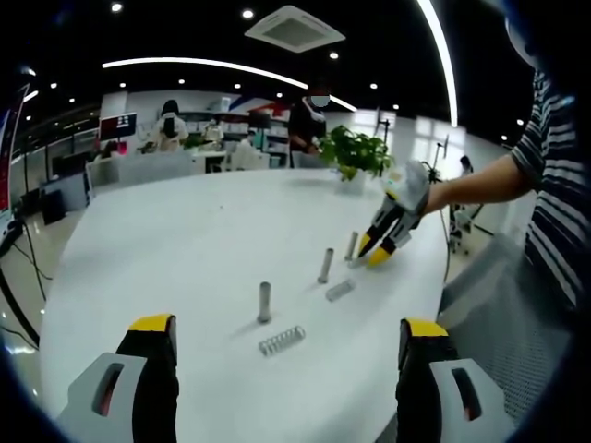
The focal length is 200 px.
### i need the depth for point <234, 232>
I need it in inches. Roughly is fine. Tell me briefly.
Depth: 17 inches.

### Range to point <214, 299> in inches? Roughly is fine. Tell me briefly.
9 inches or so.

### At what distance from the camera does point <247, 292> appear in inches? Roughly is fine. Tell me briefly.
Depth: 10 inches.

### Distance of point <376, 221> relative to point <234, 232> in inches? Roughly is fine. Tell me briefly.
approx 12 inches

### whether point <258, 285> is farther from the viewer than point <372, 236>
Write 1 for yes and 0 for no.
0

